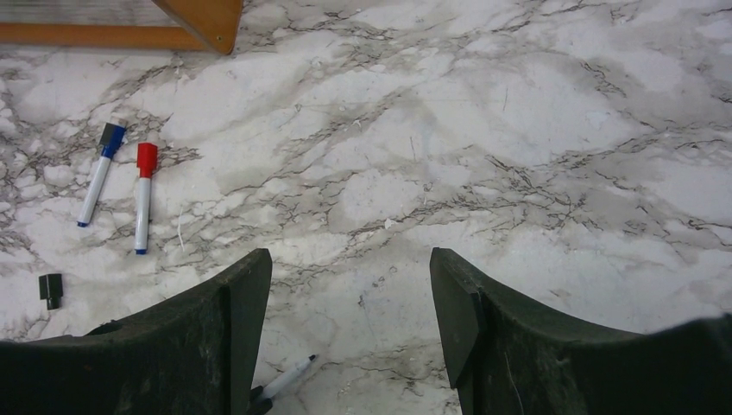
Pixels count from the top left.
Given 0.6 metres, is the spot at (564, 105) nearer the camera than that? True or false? true
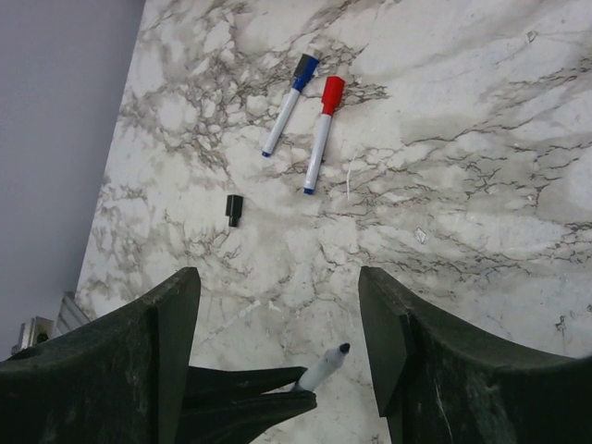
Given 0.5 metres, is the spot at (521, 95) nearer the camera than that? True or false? true
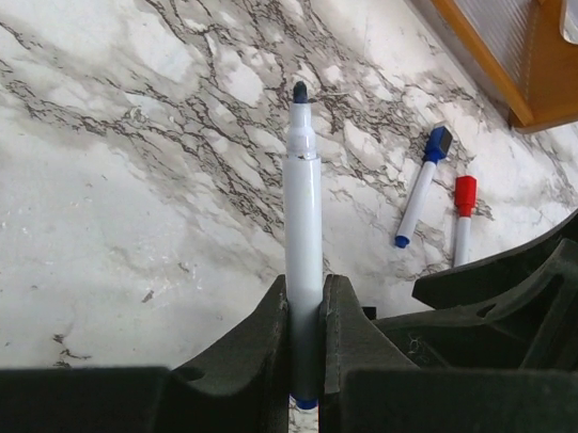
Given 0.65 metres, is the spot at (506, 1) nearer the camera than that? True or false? true
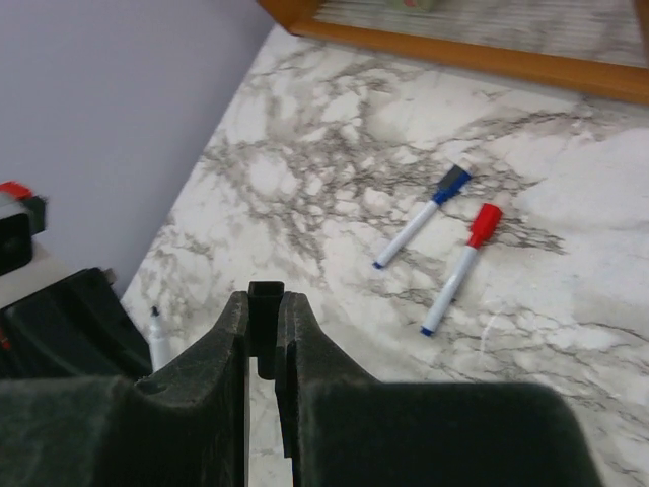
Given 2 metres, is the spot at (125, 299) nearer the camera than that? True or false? true
